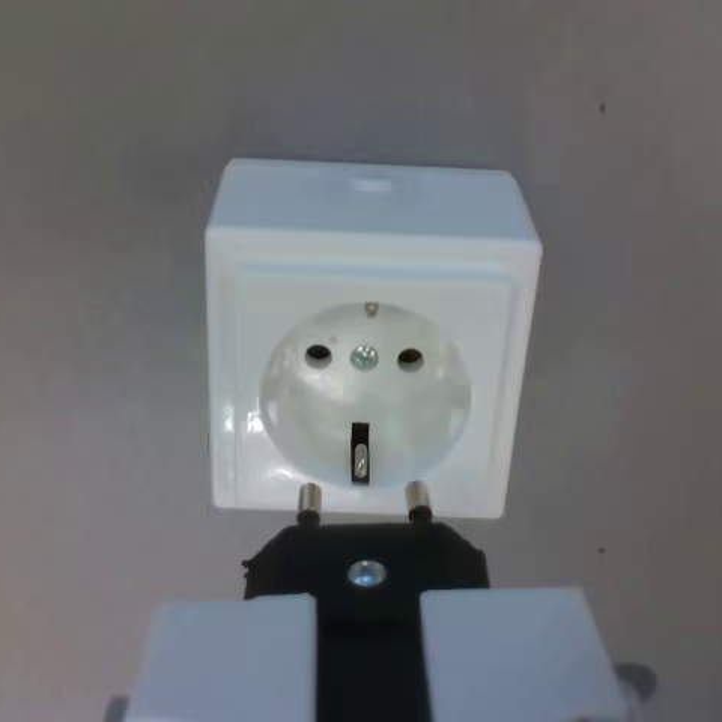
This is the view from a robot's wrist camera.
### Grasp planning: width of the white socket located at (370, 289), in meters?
~0.057 meters

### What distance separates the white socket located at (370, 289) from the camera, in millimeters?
~158 millimeters

